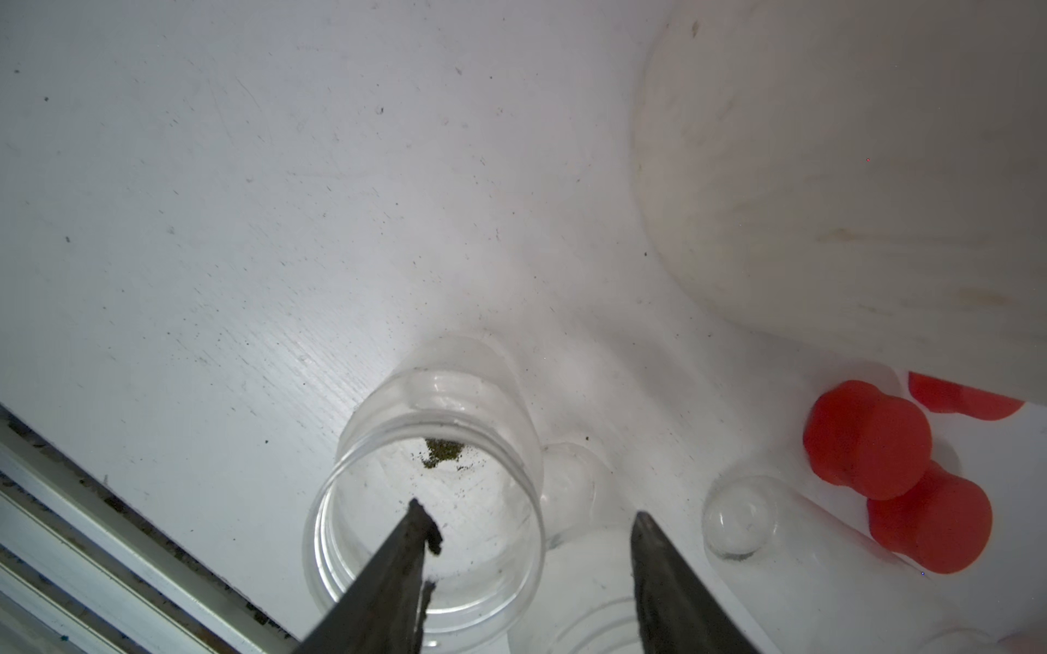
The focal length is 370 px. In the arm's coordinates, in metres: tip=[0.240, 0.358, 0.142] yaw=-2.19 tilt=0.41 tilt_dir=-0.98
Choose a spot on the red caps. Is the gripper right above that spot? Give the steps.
Red caps: at (867, 439)
Spot straight below the gripper: (496, 396)
Gap right in the image ≈ 0.231 m
Gap up in the image ≈ -0.026 m
Image right, in the arm's axes = (cos(yaw), sin(yaw)) = (cos(-2.19), sin(-2.19)) = (-0.580, -0.814)
Image up, in the arm's axes = (-sin(yaw), cos(yaw)) = (0.814, -0.580)
Move = gap right × image right + gap up × image up = 0.231 × (-0.580, -0.814) + (-0.026) × (0.814, -0.580) = (-0.155, -0.173) m
Goal = tip + move = (0.240, 0.358) + (-0.155, -0.173) = (0.085, 0.185) m
Length of the move = √((-0.155)² + (-0.173)²) = 0.232 m
Lined up (within 0.02 m)? 0.232 ≥ 0.02, so no
